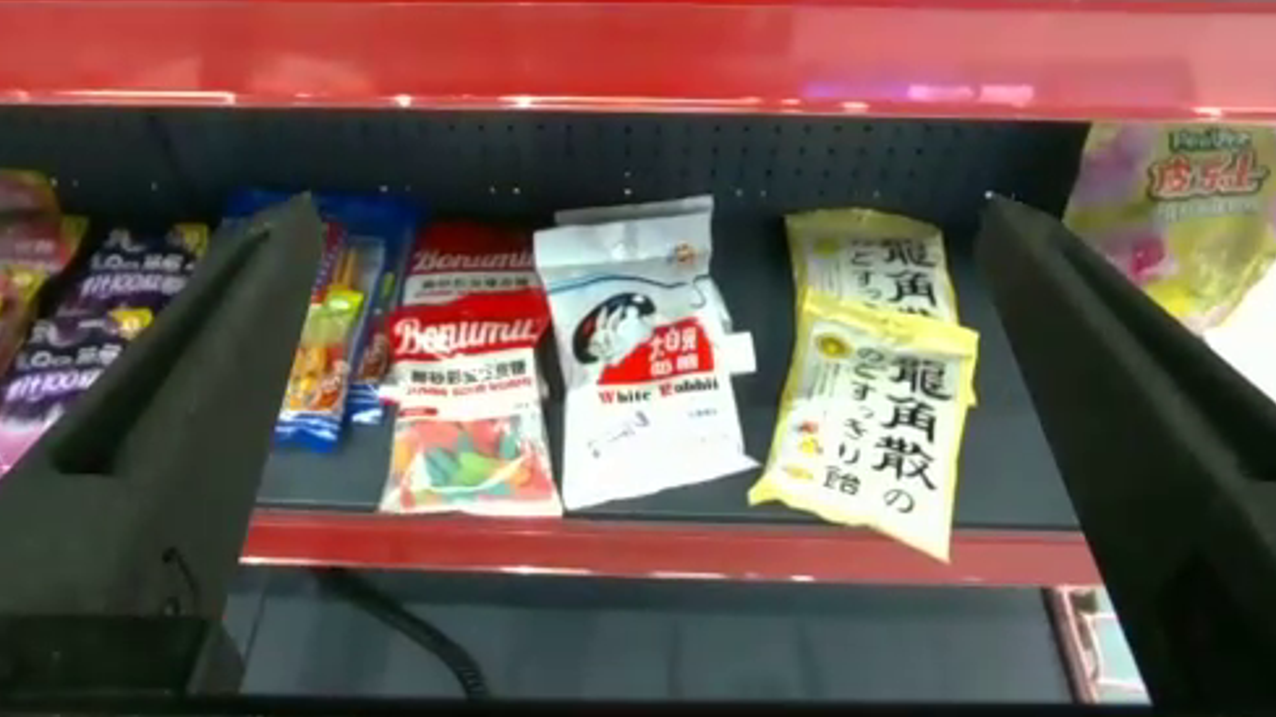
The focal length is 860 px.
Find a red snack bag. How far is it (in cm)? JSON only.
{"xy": [469, 438], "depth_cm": 61.6}
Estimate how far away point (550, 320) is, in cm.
66.0
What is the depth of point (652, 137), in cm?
71.9
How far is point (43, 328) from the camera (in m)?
0.705
